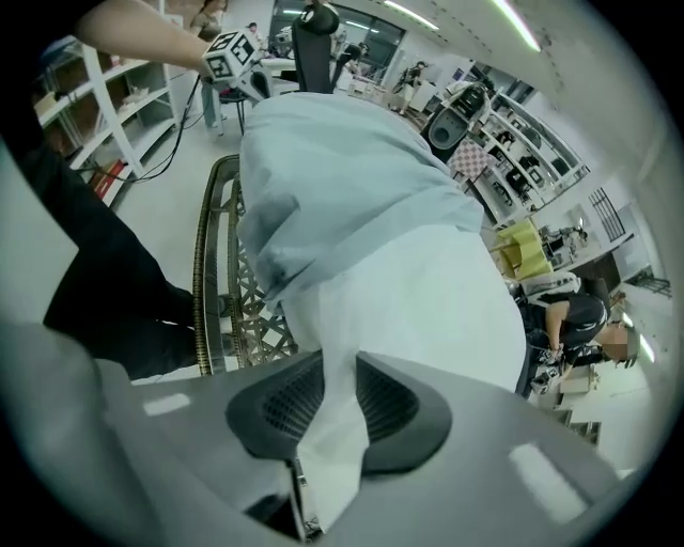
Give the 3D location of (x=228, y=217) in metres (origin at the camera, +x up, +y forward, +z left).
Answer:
(0.109, 0.264, 0.218)

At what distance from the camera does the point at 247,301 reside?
220 mm

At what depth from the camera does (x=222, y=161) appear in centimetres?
27.5

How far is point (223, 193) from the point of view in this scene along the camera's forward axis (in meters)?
0.278

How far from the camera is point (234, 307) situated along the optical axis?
0.689 feet

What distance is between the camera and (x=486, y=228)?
202.4 centimetres

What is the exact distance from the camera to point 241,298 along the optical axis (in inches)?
8.61

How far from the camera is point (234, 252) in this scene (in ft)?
0.770

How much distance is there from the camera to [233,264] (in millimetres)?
228

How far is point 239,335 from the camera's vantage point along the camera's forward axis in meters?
0.202

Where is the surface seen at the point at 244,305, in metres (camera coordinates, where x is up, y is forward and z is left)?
(-0.046, 0.216, 0.144)
